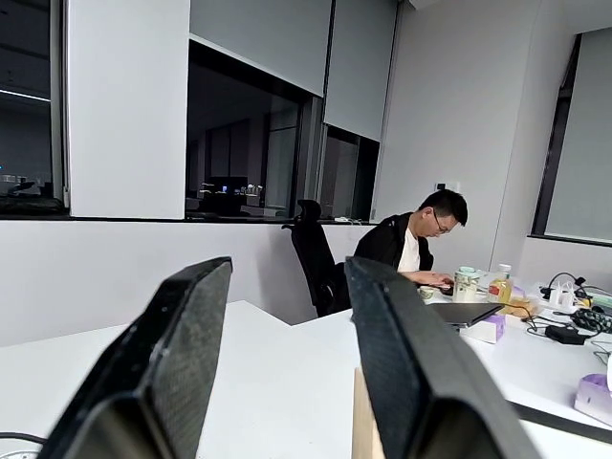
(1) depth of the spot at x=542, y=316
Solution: 41.3 inches
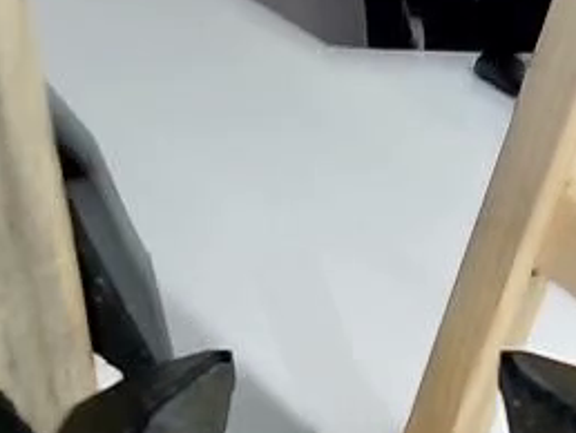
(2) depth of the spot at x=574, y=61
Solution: 6.1 inches
